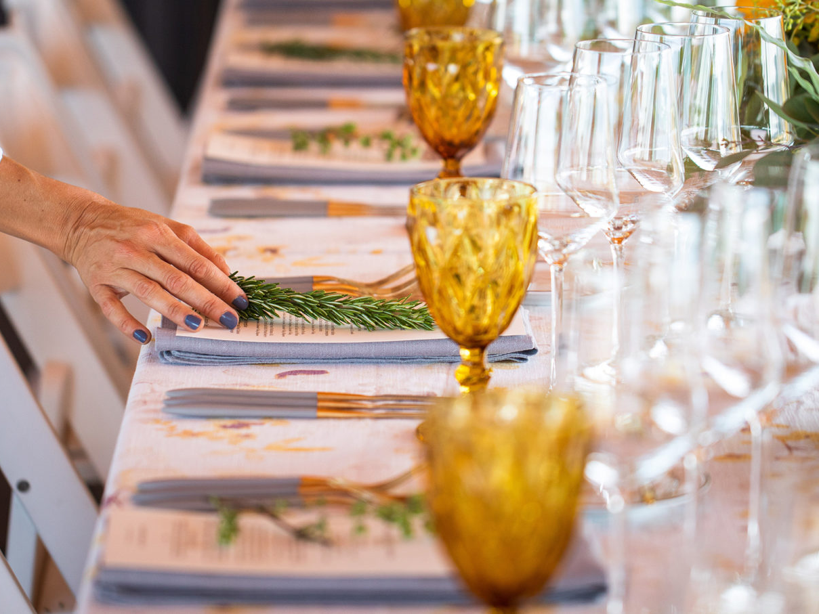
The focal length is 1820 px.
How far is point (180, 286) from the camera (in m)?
1.263
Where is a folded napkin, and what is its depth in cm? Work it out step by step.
Pixel: (293, 566)
Edge pixels: (102, 554), (605, 581)
Size in pixels = sqrt((605 - 102)**2 + (581 - 554)**2) = 504 px
Real size ~ 26.1 cm
Depth = focal length * real size / size in pixels = 1820 * 26.1 / 504 = 94.2 cm
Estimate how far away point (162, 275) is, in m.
1.272
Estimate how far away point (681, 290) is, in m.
0.950
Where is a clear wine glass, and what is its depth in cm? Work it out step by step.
Pixel: (739, 344)
Edge pixels: (731, 183), (743, 594)
Size in pixels = sqrt((743 - 731)**2 + (594 - 183)**2) = 411 px
Real size ~ 21.6 cm
Depth = focal length * real size / size in pixels = 1820 * 21.6 / 411 = 95.6 cm
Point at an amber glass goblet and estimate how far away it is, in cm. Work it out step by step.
Pixel: (474, 262)
Edge pixels: (471, 179), (474, 389)
Size in pixels = sqrt((474 - 471)**2 + (389 - 179)**2) = 210 px
Real size ~ 12.1 cm
Depth = focal length * real size / size in pixels = 1820 * 12.1 / 210 = 104.9 cm
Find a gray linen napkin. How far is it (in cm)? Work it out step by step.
Pixel: (332, 589)
Edge pixels: (94, 594), (605, 581)
Size in pixels = sqrt((605 - 94)**2 + (594 - 581)**2) = 511 px
Real size ~ 26.3 cm
Depth = focal length * real size / size in pixels = 1820 * 26.3 / 511 = 93.7 cm
